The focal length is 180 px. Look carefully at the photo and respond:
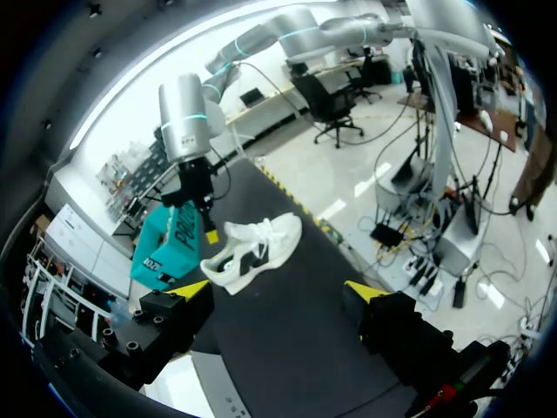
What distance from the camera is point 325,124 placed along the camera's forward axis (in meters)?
2.465

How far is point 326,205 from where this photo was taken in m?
1.557

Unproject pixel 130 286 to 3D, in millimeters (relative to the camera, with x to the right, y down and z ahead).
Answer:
(-2666, 1295, 2297)

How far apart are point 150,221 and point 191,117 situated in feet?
2.658

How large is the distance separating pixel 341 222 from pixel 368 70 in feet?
10.478

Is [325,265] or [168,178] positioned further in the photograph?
[168,178]

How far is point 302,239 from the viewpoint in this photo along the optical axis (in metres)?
0.496

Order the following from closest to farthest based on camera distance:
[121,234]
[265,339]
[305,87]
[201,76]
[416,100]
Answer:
[265,339] → [416,100] → [305,87] → [201,76] → [121,234]

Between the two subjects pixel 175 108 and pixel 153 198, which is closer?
pixel 175 108

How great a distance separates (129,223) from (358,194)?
13.290 ft

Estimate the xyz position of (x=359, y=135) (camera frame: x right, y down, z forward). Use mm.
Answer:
(1022, -1000, 2040)

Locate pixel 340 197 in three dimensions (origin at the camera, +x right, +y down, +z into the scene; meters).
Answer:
(0.539, -0.144, 1.539)

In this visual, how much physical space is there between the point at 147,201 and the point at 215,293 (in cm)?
330.1

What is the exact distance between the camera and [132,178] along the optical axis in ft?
7.588

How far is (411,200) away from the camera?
34.28 inches

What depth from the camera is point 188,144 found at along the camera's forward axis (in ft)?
0.965

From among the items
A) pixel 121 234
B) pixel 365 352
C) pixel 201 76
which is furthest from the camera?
pixel 121 234

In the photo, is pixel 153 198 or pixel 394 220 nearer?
pixel 394 220

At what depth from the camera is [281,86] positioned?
282.1cm

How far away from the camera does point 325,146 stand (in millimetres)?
2180

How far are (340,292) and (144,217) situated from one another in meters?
3.118

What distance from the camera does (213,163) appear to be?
3145mm

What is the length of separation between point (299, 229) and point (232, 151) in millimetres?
3095
